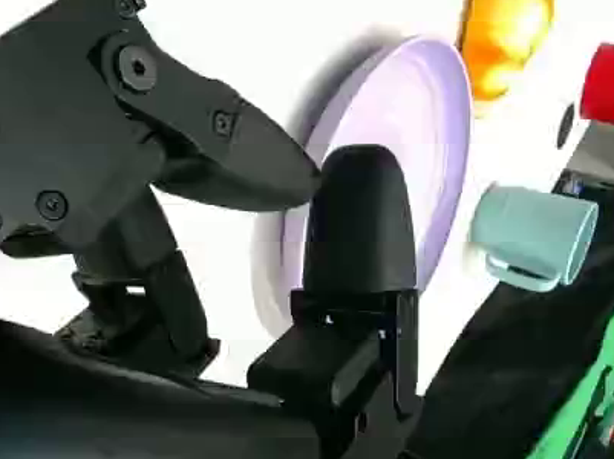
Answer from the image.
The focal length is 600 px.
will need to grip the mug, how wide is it About 111 mm.
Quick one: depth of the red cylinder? Somewhere near 722 mm.
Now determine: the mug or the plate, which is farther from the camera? The mug is further away.
